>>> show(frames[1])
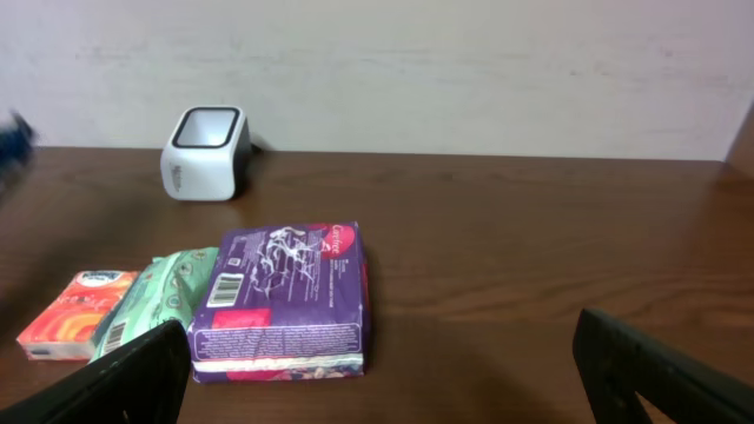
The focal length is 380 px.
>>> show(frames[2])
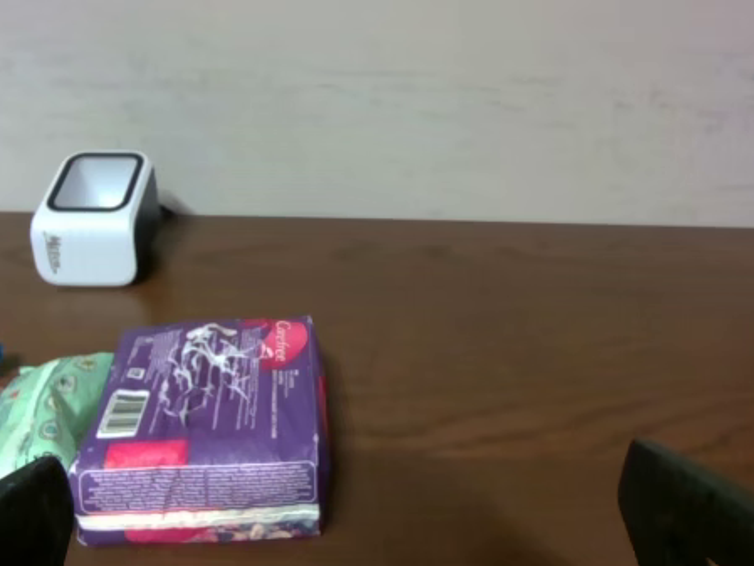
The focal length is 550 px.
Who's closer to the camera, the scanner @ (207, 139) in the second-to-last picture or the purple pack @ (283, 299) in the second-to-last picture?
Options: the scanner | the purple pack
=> the purple pack
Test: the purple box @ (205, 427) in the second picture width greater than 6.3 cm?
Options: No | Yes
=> Yes
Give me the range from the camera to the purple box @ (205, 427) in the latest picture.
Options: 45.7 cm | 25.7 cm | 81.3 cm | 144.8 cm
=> 25.7 cm
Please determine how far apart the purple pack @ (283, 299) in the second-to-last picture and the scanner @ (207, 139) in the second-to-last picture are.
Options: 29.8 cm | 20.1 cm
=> 29.8 cm
